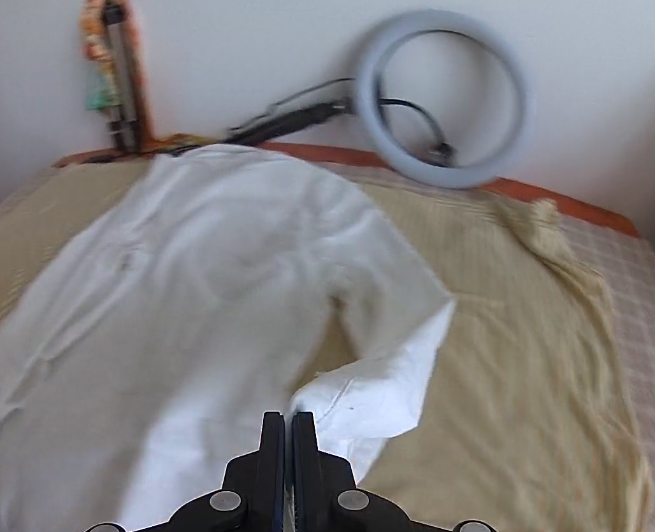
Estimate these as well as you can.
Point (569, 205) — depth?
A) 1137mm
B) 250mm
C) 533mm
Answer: C
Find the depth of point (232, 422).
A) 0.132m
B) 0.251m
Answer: B
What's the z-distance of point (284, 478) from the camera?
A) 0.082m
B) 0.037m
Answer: A
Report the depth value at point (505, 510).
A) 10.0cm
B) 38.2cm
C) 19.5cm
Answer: C
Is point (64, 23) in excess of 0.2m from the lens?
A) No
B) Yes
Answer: B
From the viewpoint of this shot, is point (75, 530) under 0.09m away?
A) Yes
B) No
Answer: B
